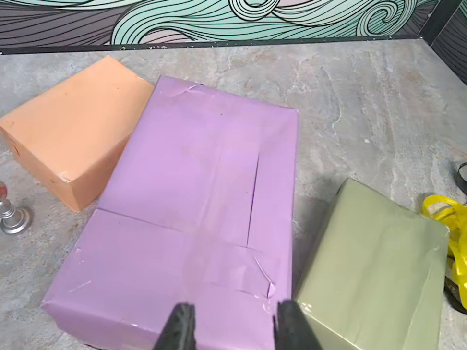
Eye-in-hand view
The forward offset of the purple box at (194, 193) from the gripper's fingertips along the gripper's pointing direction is 16.4 cm.
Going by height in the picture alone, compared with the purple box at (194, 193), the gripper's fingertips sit lower.
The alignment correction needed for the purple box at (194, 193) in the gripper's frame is 3.5 cm left and 8.5 cm down.
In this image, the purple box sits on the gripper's left.
